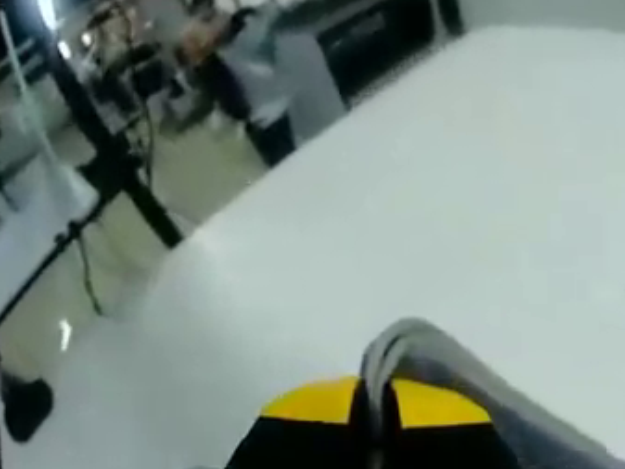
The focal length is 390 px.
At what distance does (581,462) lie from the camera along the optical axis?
14.5 centimetres

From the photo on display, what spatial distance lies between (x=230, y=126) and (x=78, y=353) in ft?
8.760

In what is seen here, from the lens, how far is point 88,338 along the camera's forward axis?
0.439m

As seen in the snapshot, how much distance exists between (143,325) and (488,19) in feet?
8.283

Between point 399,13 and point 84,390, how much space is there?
7.608 ft

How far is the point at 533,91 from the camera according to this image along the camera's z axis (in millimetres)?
454

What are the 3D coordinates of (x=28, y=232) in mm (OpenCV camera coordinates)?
(-392, 7, 436)

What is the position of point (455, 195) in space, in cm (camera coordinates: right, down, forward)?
(14.1, -3.8, 36.8)

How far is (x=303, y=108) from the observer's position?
217.0 cm

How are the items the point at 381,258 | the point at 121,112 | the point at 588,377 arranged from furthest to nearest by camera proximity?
1. the point at 121,112
2. the point at 381,258
3. the point at 588,377

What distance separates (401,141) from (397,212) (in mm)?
141

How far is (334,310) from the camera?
0.325 metres

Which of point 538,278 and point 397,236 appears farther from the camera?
point 397,236

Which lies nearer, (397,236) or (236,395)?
(236,395)

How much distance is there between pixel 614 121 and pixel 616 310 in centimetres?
26.7

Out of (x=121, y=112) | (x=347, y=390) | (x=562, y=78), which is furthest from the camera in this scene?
(x=121, y=112)

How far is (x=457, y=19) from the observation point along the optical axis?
216.4 cm

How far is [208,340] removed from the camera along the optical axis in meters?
0.358

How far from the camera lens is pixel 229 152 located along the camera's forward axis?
2.729m

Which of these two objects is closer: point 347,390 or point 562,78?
point 347,390

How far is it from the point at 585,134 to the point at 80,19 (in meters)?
5.927

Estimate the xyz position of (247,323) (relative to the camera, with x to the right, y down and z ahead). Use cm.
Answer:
(-6.1, 8.2, 35.4)

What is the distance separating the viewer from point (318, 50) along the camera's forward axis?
1.802 meters
